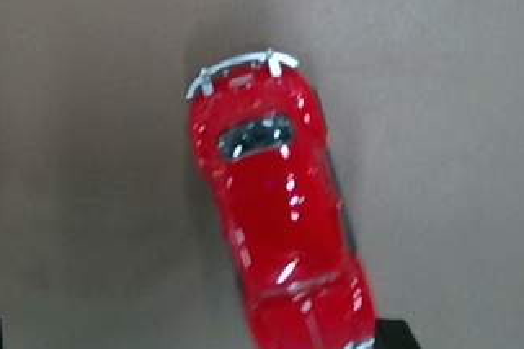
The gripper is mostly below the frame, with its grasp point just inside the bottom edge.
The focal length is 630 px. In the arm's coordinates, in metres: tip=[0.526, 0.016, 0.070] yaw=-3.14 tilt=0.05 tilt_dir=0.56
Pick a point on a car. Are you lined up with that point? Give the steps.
Car: pixel (278, 225)
Going straight down, the gripper lands at: (213, 235)
Offset right in the picture ≈ 0.024 m
Offset up in the picture ≈ 0.015 m
Picture right, in the arm's axes = (cos(yaw), sin(yaw)) = (cos(-3.14), sin(-3.14)) = (-1.000, -0.002)
Picture up, in the arm's axes = (-sin(yaw), cos(yaw)) = (0.002, -1.000)
Move = offset right × picture right + offset up × picture up = 0.024 × (-1.000, -0.002) + 0.015 × (0.002, -1.000) = (-0.024, -0.015) m
Target = tip + move = (0.526, 0.016) + (-0.024, -0.015) = (0.502, 0.001) m
Length of the move = √((-0.024)² + (-0.015)²) = 0.028 m
Lined up (within 0.02 m)? 0.028 ≥ 0.02, so no
